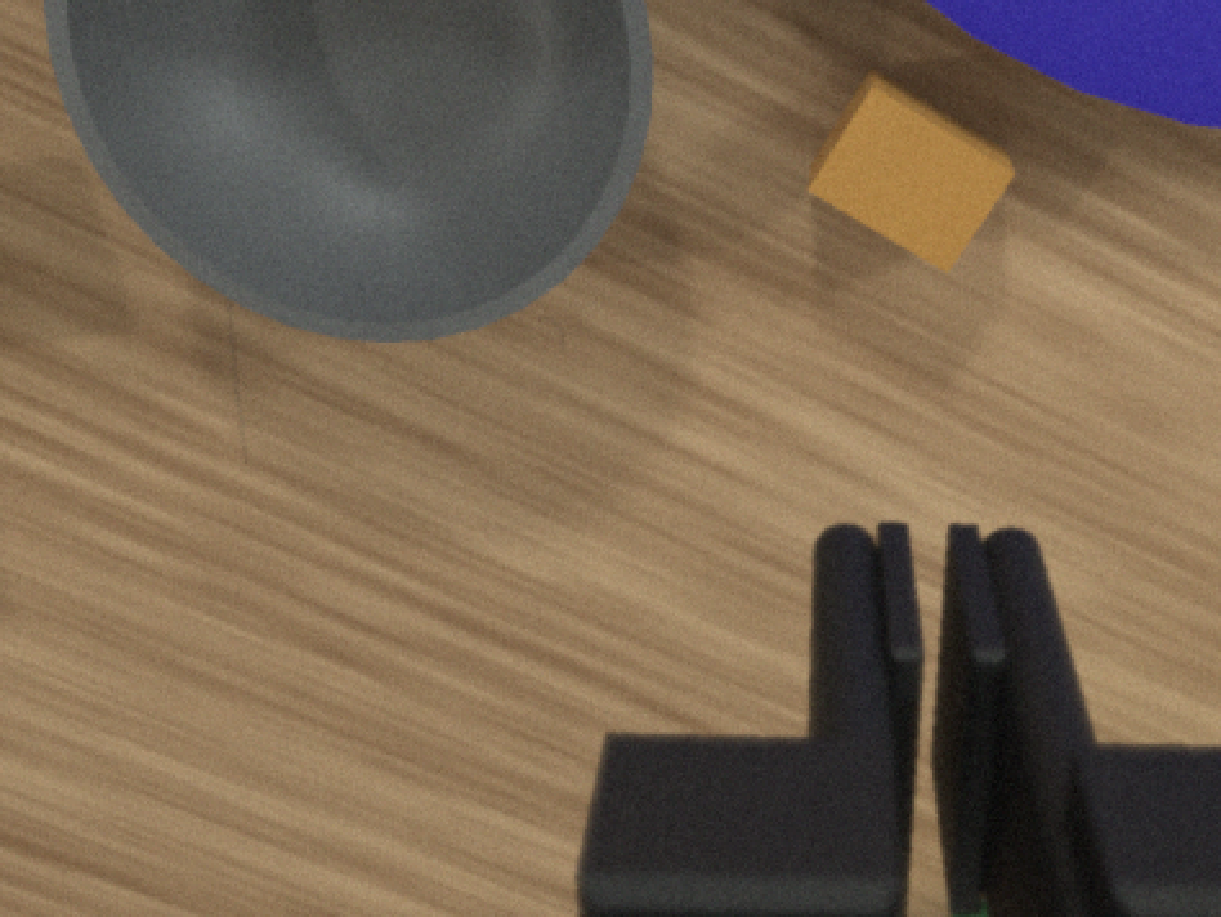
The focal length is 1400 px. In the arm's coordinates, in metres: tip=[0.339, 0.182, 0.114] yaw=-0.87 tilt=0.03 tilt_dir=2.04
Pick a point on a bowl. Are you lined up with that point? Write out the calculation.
Bowl: at (349, 39)
Going straight down, the gripper lands at: (887, 235)
Error right in the image ≈ -0.080 m
Error up in the image ≈ 0.023 m
Image right, in the arm's axes = (cos(yaw), sin(yaw)) = (cos(-0.87), sin(-0.87)) = (0.645, -0.764)
Image up, in the arm's axes = (-sin(yaw), cos(yaw)) = (0.764, 0.645)
Move = error right × image right + error up × image up = -0.080 × (0.645, -0.764) + 0.023 × (0.764, 0.645) = (-0.034, 0.076) m
New position = tip + move = (0.339, 0.182) + (-0.034, 0.076) = (0.305, 0.258) m
Distance to move = √((-0.034)² + 0.076²) = 0.083 m
Lined up (within 0.02 m)? 0.083 ≥ 0.02, so no
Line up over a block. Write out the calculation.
Block: at (910, 171)
Going straight down, the gripper lands at: (887, 235)
Error right in the image ≈ 0.003 m
Error up in the image ≈ 0.009 m
Image right, in the arm's axes = (cos(yaw), sin(yaw)) = (cos(-0.87), sin(-0.87)) = (0.645, -0.764)
Image up, in the arm's axes = (-sin(yaw), cos(yaw)) = (0.764, 0.645)
Move = error right × image right + error up × image up = 0.003 × (0.645, -0.764) + 0.009 × (0.764, 0.645) = (0.009, 0.004) m
New position = tip + move = (0.339, 0.182) + (0.009, 0.004) = (0.348, 0.186) m
Distance to move = √(0.009² + 0.004²) = 0.010 m
Lined up before moving (within 0.02 m)? 0.010 < 0.02, so yes
